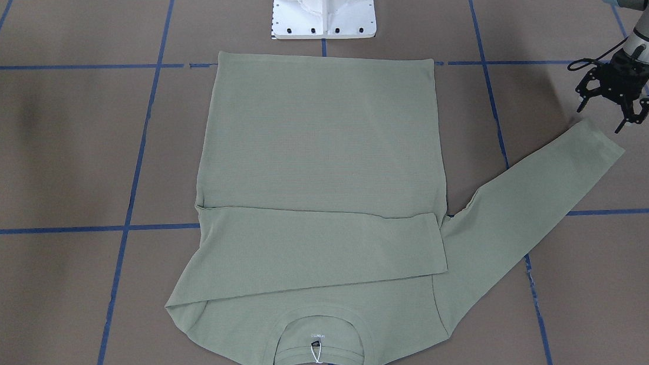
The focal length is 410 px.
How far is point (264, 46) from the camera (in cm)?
101.3
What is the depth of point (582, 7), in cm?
112.4
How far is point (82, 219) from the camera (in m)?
0.811
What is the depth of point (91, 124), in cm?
89.8
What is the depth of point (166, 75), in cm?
96.4
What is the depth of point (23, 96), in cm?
92.3
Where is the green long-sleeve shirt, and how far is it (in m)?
(329, 245), 0.808 m
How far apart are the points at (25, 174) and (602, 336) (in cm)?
118.9
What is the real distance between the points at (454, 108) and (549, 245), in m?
0.364
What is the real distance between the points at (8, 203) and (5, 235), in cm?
6.7
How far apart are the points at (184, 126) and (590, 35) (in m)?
1.051
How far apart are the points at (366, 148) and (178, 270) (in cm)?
45.5
